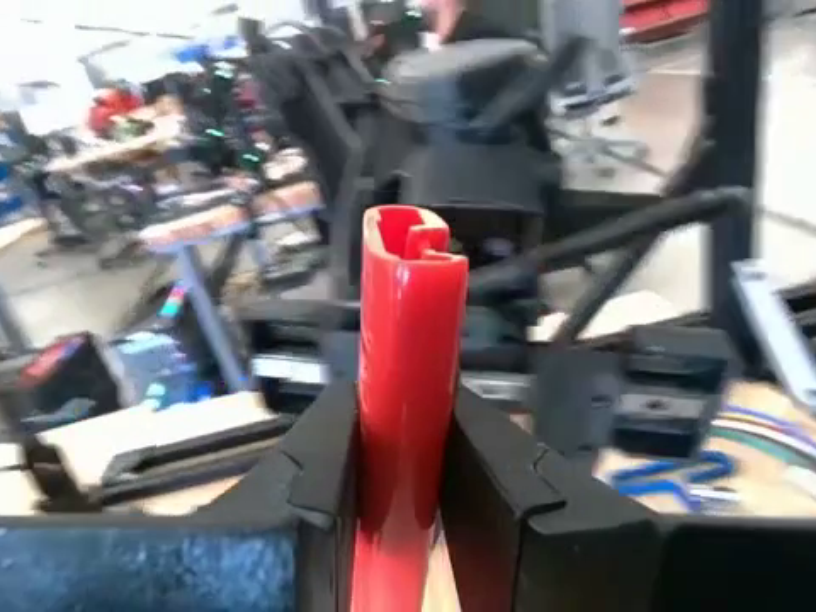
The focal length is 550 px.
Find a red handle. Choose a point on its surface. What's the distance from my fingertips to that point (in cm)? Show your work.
Where the fingertips would meet: pixel (401, 407), depth ~ 11.0 cm
Red handle: pixel (412, 274), depth ~ 7.6 cm
Forward = object depth - fingertip depth = 7.6 - 11.0 = -3.4 cm
Right of the fingertips ~ -0.2 cm
Down from the fingertips ~ -2.4 cm
Straight-line distance = sqrt(forward**2 + right**2 + down**2) = sqrt((-3.4)**2 + (-0.2)**2 + (-2.4)**2) = 4.2 cm
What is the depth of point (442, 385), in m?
0.082
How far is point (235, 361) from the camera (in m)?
2.048
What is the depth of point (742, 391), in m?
0.535
